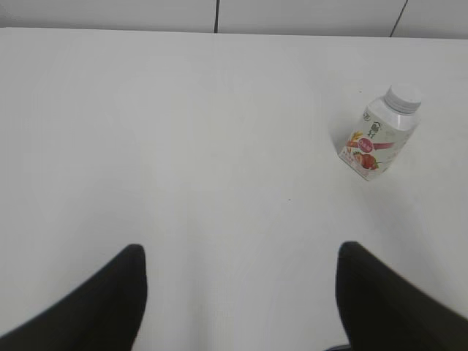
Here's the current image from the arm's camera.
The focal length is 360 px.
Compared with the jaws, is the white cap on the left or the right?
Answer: right
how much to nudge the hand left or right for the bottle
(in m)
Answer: right: 0.177 m
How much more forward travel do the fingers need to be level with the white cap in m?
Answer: 0.313 m
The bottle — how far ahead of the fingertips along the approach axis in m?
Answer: 0.316 m
